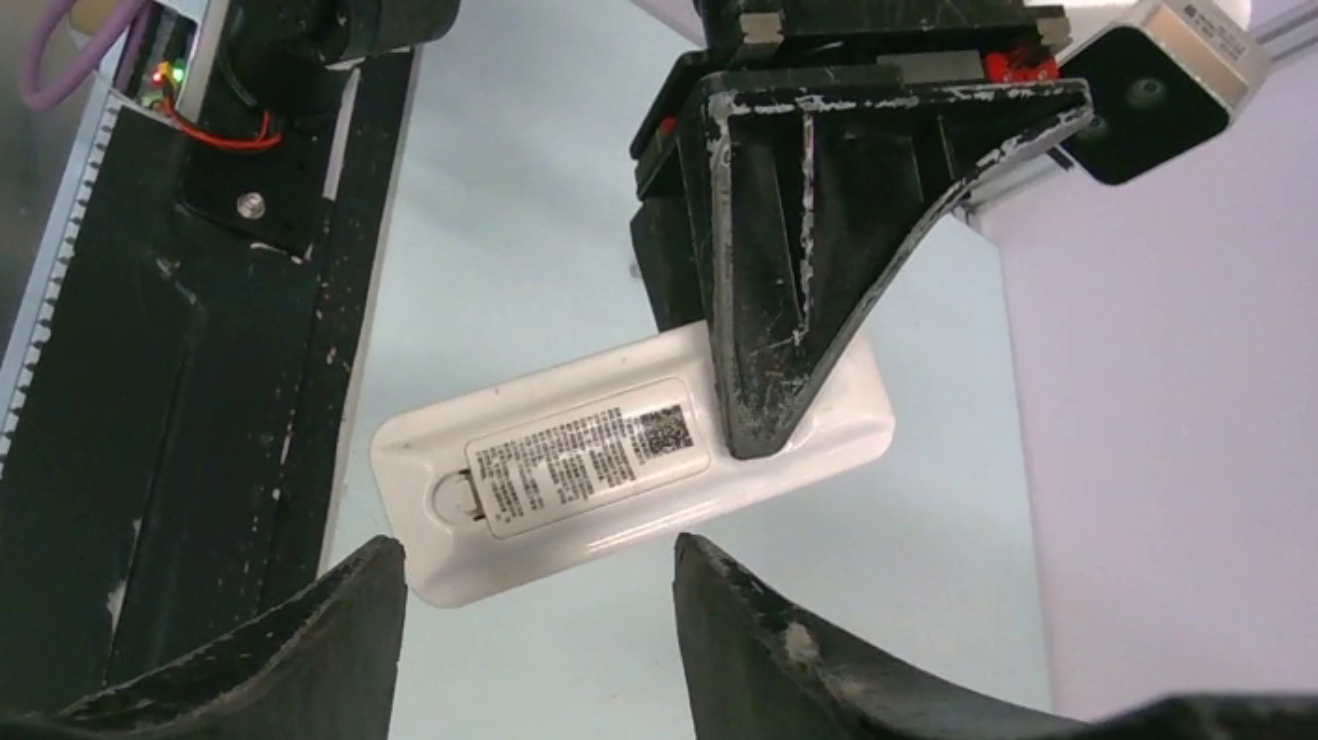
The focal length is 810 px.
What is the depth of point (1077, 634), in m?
0.744
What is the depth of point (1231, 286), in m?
0.703
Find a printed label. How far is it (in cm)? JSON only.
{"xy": [619, 447], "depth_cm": 19.1}
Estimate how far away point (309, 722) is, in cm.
8.3
